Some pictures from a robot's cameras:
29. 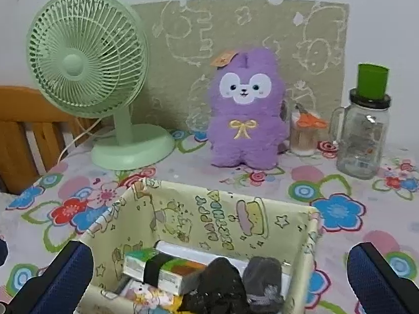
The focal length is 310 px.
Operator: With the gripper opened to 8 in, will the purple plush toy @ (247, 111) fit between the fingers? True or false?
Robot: True.
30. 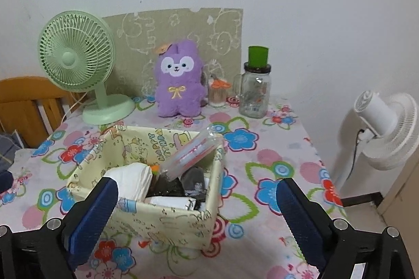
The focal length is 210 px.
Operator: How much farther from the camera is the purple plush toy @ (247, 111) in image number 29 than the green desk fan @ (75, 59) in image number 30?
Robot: 3.9 in.
